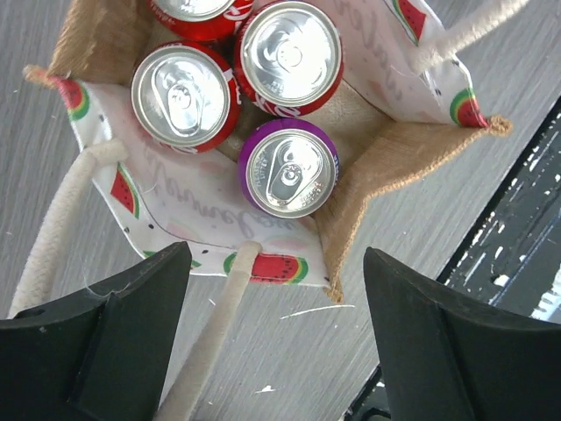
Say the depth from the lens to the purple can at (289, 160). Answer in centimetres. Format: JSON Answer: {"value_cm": 20.3}
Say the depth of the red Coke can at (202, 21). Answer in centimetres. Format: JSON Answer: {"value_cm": 17.9}
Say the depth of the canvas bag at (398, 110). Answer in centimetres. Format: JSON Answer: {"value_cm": 23.7}
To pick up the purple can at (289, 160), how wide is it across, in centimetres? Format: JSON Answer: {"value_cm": 6.0}
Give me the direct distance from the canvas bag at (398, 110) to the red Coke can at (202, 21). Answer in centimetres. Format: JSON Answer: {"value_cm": 13.9}
